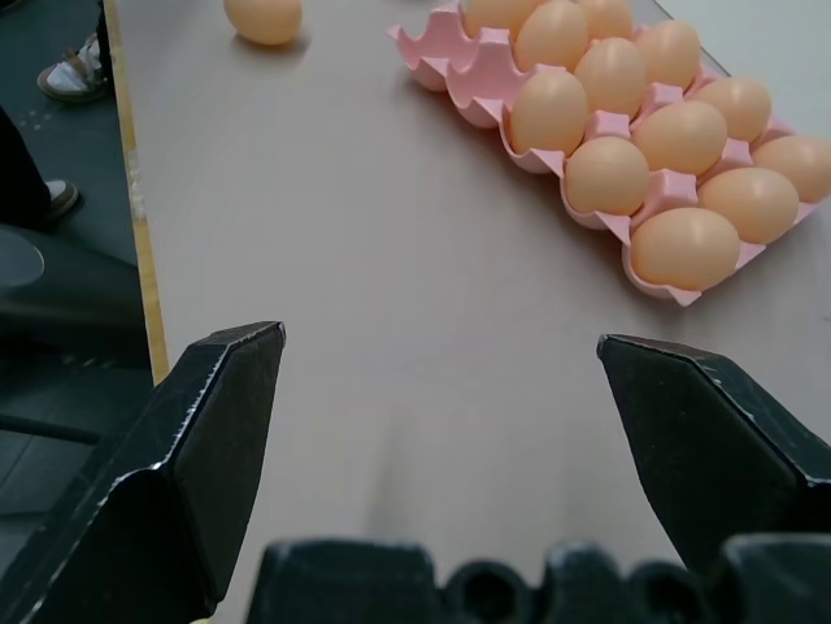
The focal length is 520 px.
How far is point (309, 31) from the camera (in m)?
0.347
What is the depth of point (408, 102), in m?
0.315
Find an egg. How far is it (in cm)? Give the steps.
Pixel: (688, 247)
Edges: (678, 288), (692, 209)
Apparent span = sqrt((692 - 678)**2 + (288 - 209)**2) = 80 px
Real span ~ 3.7 cm
Depth = focal length * real span / apparent span = 520 * 3.7 / 80 = 24.1 cm
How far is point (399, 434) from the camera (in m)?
0.205
